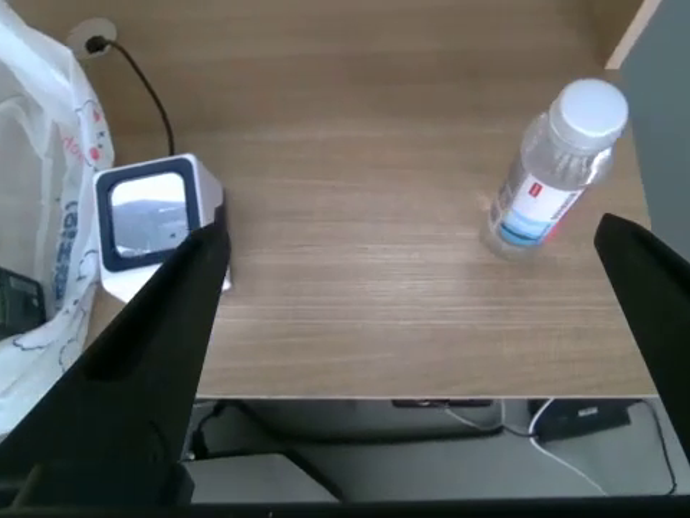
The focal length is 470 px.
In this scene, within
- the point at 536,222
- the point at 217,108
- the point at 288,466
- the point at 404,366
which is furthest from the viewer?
the point at 288,466

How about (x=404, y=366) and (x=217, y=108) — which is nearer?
(x=404, y=366)

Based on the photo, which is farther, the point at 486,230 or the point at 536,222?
the point at 486,230

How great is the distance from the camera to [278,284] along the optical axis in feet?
1.47

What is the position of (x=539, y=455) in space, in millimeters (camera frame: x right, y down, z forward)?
(419, 422, 984)

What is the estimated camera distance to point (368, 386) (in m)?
0.41

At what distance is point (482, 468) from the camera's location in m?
0.98

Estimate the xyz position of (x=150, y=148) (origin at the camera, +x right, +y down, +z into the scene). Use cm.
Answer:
(-20.4, -11.6, 50.6)

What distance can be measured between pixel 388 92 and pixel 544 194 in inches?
10.70

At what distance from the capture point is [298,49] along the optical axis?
0.55 metres

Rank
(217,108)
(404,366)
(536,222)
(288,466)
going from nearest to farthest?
1. (536,222)
2. (404,366)
3. (217,108)
4. (288,466)

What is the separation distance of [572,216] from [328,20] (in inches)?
14.13

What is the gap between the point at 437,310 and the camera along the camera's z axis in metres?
0.43

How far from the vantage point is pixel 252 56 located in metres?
0.55

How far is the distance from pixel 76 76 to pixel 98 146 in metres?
0.07

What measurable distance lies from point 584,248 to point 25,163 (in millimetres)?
567

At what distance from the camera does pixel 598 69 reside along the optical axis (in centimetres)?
49.8

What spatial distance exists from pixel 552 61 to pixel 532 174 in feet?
1.00

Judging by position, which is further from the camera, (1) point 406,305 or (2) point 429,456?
(2) point 429,456

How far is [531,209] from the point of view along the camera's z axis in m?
0.32

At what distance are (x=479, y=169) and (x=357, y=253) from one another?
15.5cm

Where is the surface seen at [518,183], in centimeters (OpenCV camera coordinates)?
(11.8, -5.1, 31.3)

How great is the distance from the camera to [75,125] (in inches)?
18.17
